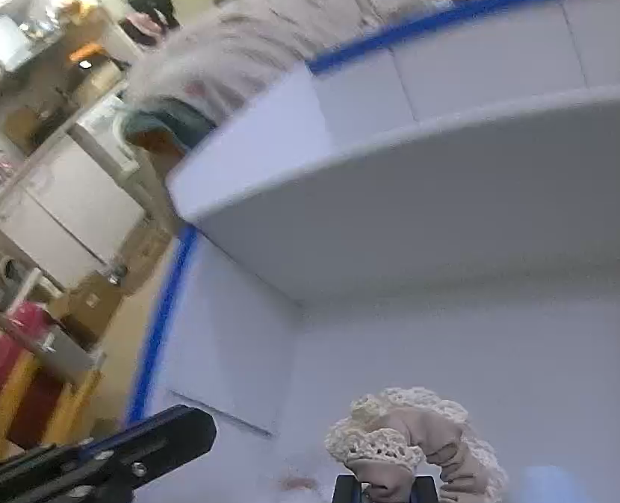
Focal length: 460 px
Along the camera's viewing axis, the spot at 377,275 is three hundred eight millimetres out.
The estimated depth of the spot at 69,135 from the camera is two thousand five hundred twenty-five millimetres.
Given the spot at 616,55 and the spot at 30,195, the farther one from the lens is the spot at 30,195.
Taking depth into account, the spot at 466,86 and the spot at 69,135 are two thousand seven hundred sixty-one millimetres apart.
The distance between the lens and the spot at 198,101 is five hundred sixty-two millimetres.
Taking depth into account, the spot at 616,55 and the spot at 201,166 are three hundred forty-one millimetres apart.
The front-to-back separation from the spot at 201,166 back to the spot at 466,86 is sixty millimetres.
Measured point to point, the spot at 30,195 and the spot at 198,101 are two thousand two hundred thirty-seven millimetres apart.
